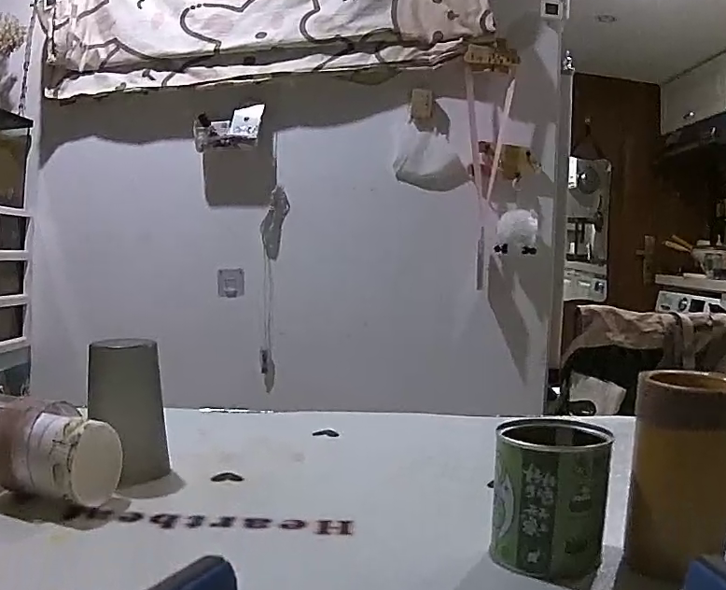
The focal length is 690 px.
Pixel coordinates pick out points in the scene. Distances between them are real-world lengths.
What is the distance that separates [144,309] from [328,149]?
504mm

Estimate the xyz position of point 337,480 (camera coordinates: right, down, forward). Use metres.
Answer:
(-0.023, 0.153, 0.564)

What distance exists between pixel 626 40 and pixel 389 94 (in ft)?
6.51

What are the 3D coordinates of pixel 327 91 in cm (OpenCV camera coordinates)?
(-8.2, -42.0, 139.4)

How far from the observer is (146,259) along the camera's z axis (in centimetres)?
142.2

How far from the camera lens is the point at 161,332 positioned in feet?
4.68

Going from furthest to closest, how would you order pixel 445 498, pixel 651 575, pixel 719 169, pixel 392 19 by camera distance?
pixel 719 169 → pixel 392 19 → pixel 445 498 → pixel 651 575

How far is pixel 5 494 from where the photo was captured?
1.645 feet

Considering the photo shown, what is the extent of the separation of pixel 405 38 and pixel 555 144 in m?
0.38

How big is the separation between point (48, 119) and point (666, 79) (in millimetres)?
3059

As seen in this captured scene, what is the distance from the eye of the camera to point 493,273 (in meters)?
1.40

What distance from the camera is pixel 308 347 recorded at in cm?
142.2

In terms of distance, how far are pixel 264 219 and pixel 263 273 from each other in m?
0.11

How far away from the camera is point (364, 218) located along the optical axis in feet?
4.61

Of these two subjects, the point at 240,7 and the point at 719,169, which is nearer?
the point at 240,7

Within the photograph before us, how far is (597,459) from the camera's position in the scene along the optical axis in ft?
1.23

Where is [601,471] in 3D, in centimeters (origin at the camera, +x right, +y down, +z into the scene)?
(13.8, 10.2, 37.8)

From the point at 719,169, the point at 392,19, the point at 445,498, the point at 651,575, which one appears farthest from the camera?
the point at 719,169

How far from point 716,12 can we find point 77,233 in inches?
92.59

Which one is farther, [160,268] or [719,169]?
[719,169]

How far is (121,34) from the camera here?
1.36 meters

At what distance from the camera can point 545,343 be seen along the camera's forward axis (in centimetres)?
140.5
